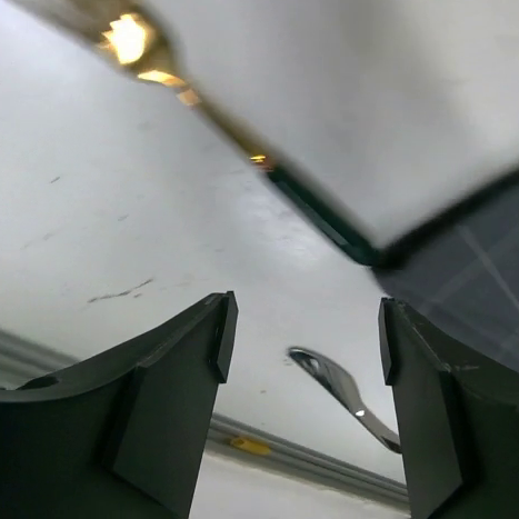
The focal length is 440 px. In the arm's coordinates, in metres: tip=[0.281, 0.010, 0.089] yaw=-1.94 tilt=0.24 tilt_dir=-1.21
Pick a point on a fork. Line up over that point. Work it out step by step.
Fork: at (222, 119)
Where the gripper would land: (280, 180)
Offset right in the image ≈ -0.022 m
Offset up in the image ≈ 0.033 m
Image right, in the arm's axes = (cos(yaw), sin(yaw)) = (cos(-1.94), sin(-1.94)) = (-0.361, -0.933)
Image up, in the arm's axes = (-sin(yaw), cos(yaw)) = (0.933, -0.361)
Move = offset right × image right + offset up × image up = -0.022 × (-0.361, -0.933) + 0.033 × (0.933, -0.361) = (0.039, 0.009) m
Target = tip + move = (0.281, 0.010) + (0.039, 0.009) = (0.320, 0.019) m
Length of the move = √(0.039² + 0.009²) = 0.040 m
Lined up before moving (within 0.02 m)? 0.040 ≥ 0.02, so no
